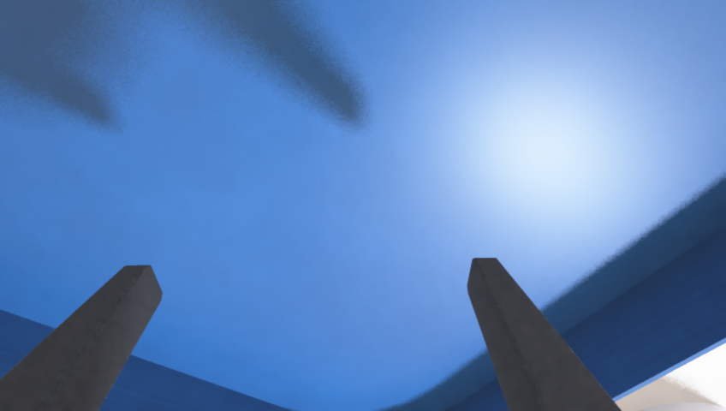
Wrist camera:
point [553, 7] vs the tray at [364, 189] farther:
the tray at [364, 189]
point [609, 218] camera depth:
13.3 centimetres
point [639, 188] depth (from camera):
12.7 centimetres
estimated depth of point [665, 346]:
13.2 centimetres
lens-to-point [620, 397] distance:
13.8 centimetres
